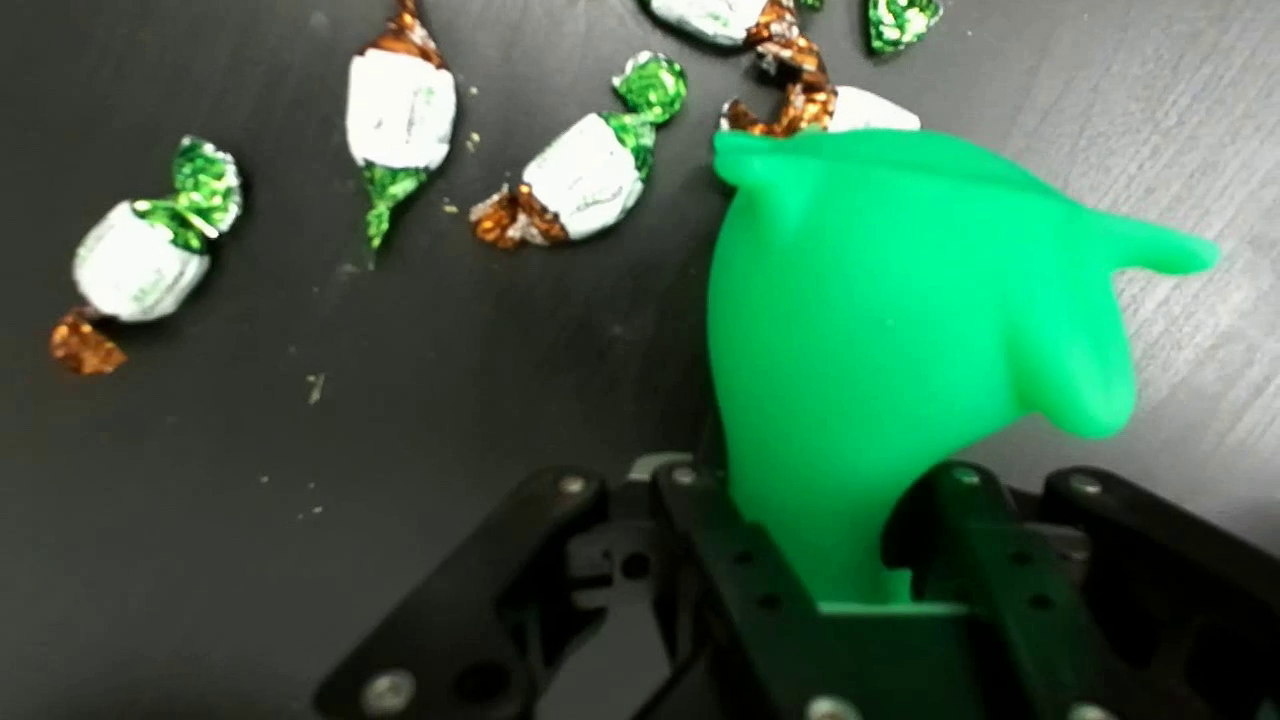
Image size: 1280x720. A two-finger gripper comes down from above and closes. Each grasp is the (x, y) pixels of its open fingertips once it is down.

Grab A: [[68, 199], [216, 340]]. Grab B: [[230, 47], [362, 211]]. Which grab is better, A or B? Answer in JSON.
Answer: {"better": "A", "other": "misses"}

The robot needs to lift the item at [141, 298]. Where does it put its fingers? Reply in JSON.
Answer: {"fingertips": [[36, 129], [297, 342]]}

